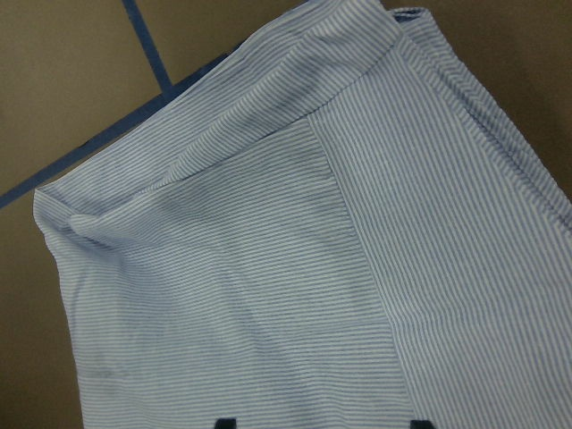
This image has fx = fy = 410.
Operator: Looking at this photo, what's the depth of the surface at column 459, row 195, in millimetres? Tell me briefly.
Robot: The distance from the camera to the surface at column 459, row 195 is 205 millimetres.
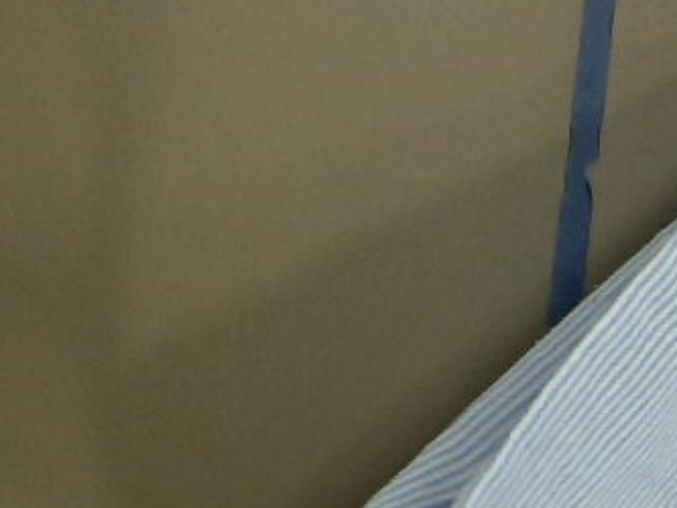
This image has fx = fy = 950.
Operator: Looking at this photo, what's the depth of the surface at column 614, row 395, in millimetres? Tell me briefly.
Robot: The distance from the camera to the surface at column 614, row 395 is 228 millimetres.
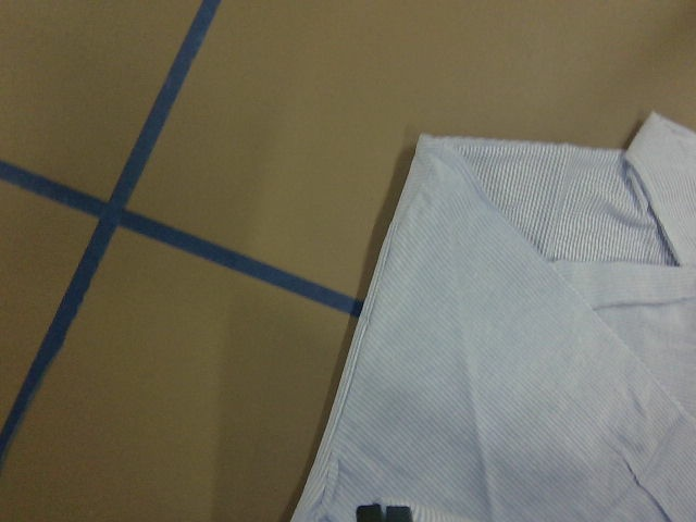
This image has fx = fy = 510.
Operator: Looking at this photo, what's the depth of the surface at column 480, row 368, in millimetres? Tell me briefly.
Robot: The distance from the camera to the surface at column 480, row 368 is 302 millimetres.
